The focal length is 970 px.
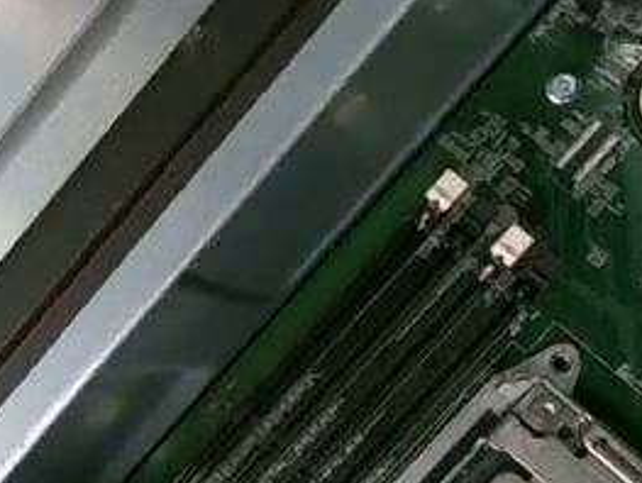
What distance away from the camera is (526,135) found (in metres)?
0.263

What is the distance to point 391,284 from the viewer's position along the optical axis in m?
0.261

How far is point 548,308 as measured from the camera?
0.846 feet

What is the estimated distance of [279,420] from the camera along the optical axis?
0.854ft

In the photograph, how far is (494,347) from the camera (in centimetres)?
25.7

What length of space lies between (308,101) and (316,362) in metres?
0.152

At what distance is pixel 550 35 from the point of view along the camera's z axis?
0.264m

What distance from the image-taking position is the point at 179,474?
0.860 ft

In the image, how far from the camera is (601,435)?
9.76 inches

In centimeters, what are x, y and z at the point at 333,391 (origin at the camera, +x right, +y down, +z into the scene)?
(0.3, 4.0, 25.9)

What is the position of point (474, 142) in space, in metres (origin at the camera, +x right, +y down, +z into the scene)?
(0.039, -0.025, 0.264)

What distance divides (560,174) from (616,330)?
0.042 metres

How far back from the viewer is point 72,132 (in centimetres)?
29.1

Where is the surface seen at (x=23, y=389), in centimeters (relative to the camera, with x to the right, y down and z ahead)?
(-3.8, 1.9, 11.8)

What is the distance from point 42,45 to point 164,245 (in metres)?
0.197

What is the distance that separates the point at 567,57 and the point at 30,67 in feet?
0.502
